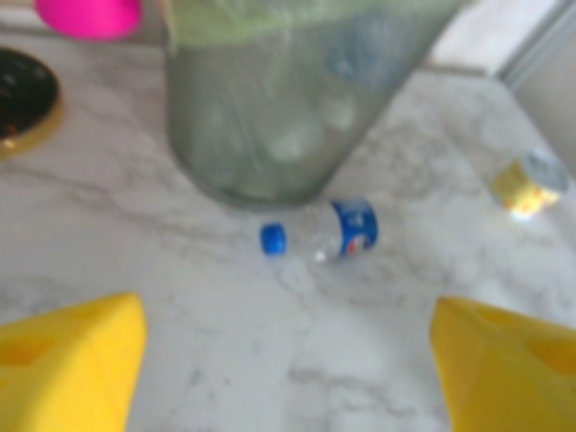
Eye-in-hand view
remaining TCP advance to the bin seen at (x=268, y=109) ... 0.219 metres
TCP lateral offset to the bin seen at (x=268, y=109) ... left by 0.018 metres
